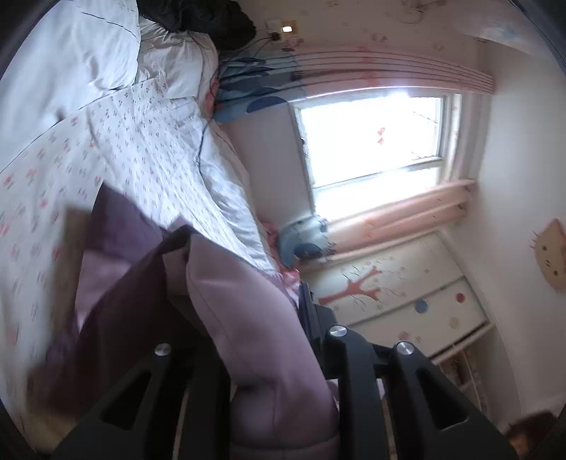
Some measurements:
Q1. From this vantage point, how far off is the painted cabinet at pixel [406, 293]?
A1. 73.4 in

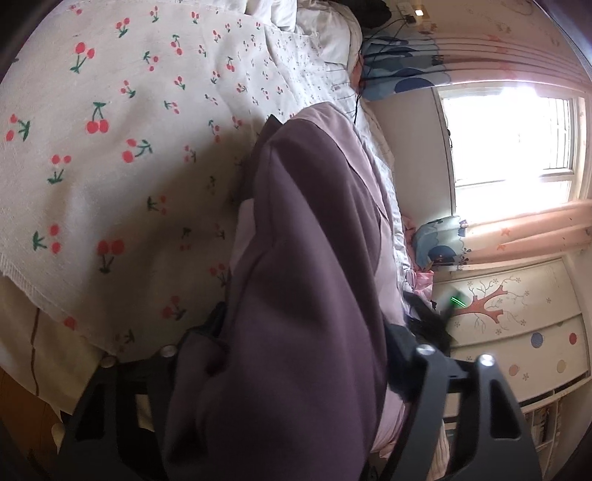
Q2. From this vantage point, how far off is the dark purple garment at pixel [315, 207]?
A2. 4.0 in

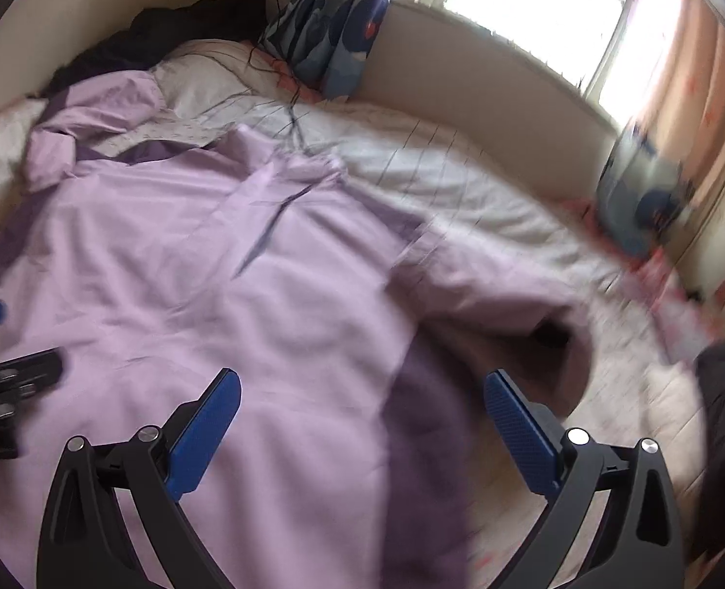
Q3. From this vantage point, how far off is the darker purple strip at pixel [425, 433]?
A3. 7.7 in

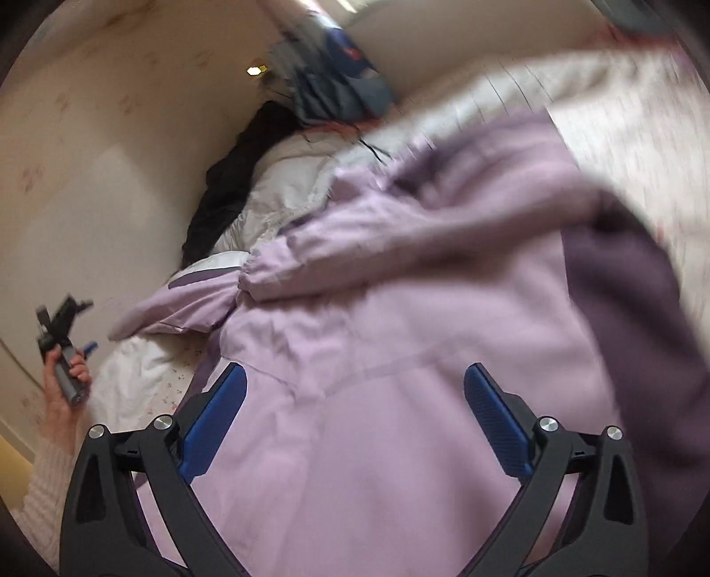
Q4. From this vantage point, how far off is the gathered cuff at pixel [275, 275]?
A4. 12.1 in

